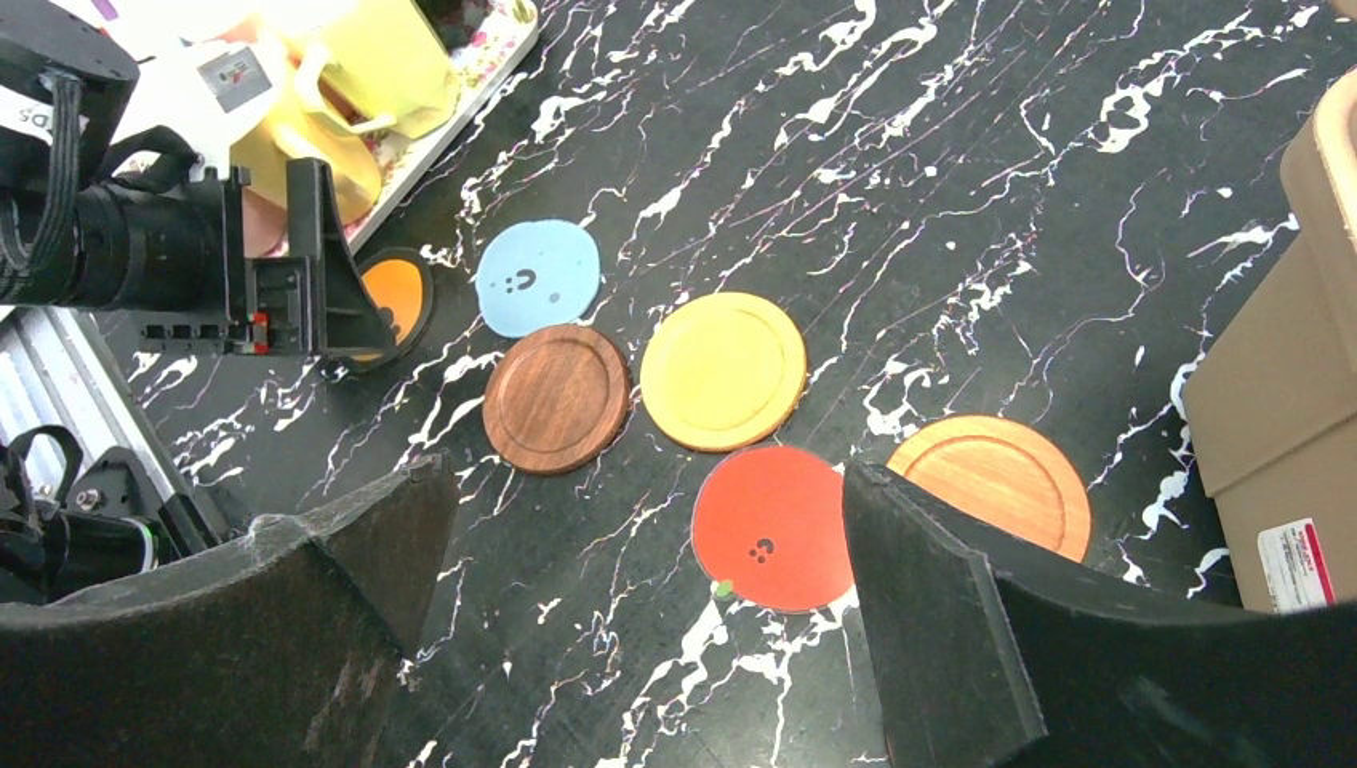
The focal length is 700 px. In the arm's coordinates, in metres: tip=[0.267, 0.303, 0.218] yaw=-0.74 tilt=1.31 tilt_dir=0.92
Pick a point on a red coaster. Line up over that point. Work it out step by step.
Red coaster: pixel (770, 543)
Spot straight below the gripper: (794, 596)
Gap right in the image ≈ -0.009 m
Gap up in the image ≈ 0.025 m
Image right, in the arm's axes = (cos(yaw), sin(yaw)) = (cos(-0.74), sin(-0.74)) = (0.738, -0.674)
Image up, in the arm's axes = (-sin(yaw), cos(yaw)) = (0.674, 0.738)
Move = gap right * image right + gap up * image up = -0.009 * (0.738, -0.674) + 0.025 * (0.674, 0.738) = (0.010, 0.025) m
Target = tip + move = (0.267, 0.303) + (0.010, 0.025) = (0.277, 0.328) m
Distance to move = sqrt(0.010^2 + 0.025^2) = 0.027 m
Lined up before moving (within 0.02 m)? 0.027 >= 0.02, so no
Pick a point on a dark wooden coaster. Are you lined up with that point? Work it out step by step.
Dark wooden coaster: pixel (557, 392)
Spot straight below the gripper: (794, 596)
Gap right in the image ≈ -0.123 m
Gap up in the image ≈ 0.117 m
Image right, in the arm's axes = (cos(yaw), sin(yaw)) = (cos(-0.74), sin(-0.74)) = (0.738, -0.674)
Image up, in the arm's axes = (-sin(yaw), cos(yaw)) = (0.674, 0.738)
Move = gap right * image right + gap up * image up = -0.123 * (0.738, -0.674) + 0.117 * (0.674, 0.738) = (-0.012, 0.169) m
Target = tip + move = (0.267, 0.303) + (-0.012, 0.169) = (0.255, 0.472) m
Distance to move = sqrt((-0.012)^2 + 0.169^2) = 0.169 m
Lined up (within 0.02 m)? 0.169 >= 0.02, so no
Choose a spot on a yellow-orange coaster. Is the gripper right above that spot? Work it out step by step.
Yellow-orange coaster: pixel (722, 367)
Spot straight below the gripper: (794, 596)
Gap right in the image ≈ -0.028 m
Gap up in the image ≈ 0.118 m
Image right, in the arm's axes = (cos(yaw), sin(yaw)) = (cos(-0.74), sin(-0.74)) = (0.738, -0.674)
Image up, in the arm's axes = (-sin(yaw), cos(yaw)) = (0.674, 0.738)
Move = gap right * image right + gap up * image up = -0.028 * (0.738, -0.674) + 0.118 * (0.674, 0.738) = (0.059, 0.106) m
Target = tip + move = (0.267, 0.303) + (0.059, 0.106) = (0.326, 0.409) m
Distance to move = sqrt(0.059^2 + 0.106^2) = 0.121 m
Lined up (within 0.02 m)? 0.121 >= 0.02, so no
